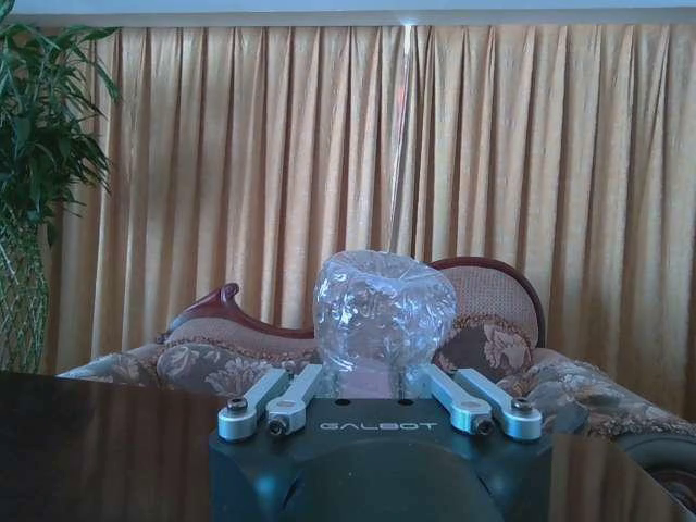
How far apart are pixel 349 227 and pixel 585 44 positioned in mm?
1612

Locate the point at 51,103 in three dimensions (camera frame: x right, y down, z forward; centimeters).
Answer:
(-137.0, -75.2, 197.8)

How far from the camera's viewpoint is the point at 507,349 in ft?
4.944

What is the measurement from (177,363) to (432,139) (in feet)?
5.684

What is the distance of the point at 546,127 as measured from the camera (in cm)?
229.9

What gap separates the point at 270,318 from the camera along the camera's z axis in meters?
2.450

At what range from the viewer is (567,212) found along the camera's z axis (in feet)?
7.500

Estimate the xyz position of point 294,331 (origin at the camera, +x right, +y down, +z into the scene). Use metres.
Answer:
(-0.222, 0.304, 1.923)

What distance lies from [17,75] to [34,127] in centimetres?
44.0

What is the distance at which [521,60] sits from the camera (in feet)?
7.611

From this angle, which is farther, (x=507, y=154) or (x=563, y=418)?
(x=507, y=154)

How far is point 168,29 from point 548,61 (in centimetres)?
220.2

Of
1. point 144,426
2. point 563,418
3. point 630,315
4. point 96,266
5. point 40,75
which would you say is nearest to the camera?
point 144,426

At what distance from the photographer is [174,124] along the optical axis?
2534 millimetres

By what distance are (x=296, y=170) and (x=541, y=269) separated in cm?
146.1

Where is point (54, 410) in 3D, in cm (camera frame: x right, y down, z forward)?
(-42.2, 21.5, 61.6)

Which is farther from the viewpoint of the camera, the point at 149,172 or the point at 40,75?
the point at 149,172

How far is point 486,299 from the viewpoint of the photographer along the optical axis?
1727 millimetres

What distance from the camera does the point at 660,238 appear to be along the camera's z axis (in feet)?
7.304

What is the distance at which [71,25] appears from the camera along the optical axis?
2454mm

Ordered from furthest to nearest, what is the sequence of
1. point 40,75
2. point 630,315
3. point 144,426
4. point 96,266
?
point 96,266 > point 630,315 > point 40,75 > point 144,426

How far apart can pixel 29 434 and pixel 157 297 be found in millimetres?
2170

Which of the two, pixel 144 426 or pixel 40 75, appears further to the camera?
pixel 40 75
